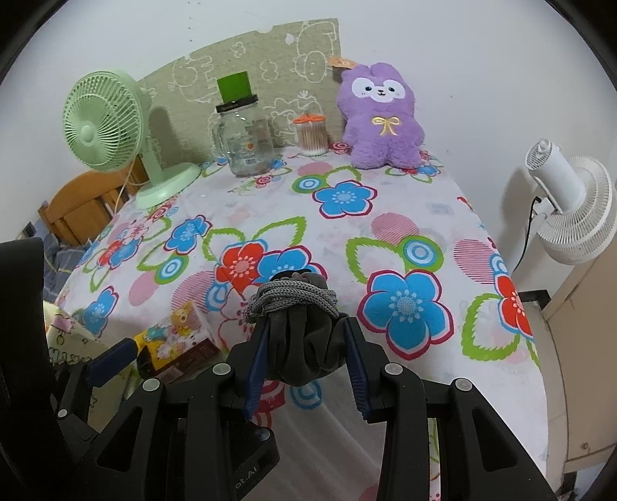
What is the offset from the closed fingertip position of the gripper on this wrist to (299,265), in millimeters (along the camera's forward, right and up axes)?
(100, -8, 35)

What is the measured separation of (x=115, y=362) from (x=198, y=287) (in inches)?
4.85

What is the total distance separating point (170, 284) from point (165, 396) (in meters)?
0.208

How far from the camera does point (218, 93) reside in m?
0.393

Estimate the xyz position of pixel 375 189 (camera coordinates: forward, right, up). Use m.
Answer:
(0.305, 0.094, 0.102)

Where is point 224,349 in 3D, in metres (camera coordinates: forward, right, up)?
(0.178, -0.067, -0.070)

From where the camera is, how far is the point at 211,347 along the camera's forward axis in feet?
0.544

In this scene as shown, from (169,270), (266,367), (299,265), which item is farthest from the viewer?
(169,270)

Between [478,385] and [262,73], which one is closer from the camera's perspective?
[478,385]

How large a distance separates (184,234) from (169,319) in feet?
0.548

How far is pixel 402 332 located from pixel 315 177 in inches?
10.56

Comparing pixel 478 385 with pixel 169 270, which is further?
pixel 169 270

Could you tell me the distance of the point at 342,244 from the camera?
240mm

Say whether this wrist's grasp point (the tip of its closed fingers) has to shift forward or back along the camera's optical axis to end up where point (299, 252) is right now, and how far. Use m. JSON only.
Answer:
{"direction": "forward", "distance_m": 0.113}

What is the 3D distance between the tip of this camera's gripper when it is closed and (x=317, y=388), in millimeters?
53

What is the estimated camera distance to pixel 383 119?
11.95 inches

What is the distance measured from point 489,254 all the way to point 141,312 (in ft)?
1.273

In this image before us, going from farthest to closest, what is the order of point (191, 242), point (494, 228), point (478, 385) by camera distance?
point (494, 228), point (191, 242), point (478, 385)

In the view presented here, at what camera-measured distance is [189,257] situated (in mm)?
267

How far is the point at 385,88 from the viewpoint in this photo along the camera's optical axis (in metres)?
0.295

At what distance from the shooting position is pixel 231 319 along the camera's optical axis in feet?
0.649

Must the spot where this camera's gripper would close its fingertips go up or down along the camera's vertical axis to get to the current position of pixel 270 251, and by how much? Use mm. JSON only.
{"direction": "up", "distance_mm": 50}

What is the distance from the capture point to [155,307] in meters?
0.218

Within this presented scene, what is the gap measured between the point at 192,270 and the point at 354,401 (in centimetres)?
21.5

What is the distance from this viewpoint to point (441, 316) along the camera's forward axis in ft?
0.551

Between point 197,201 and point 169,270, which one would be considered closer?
point 169,270

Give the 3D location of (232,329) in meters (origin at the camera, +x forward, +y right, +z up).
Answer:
(0.191, -0.063, -0.056)
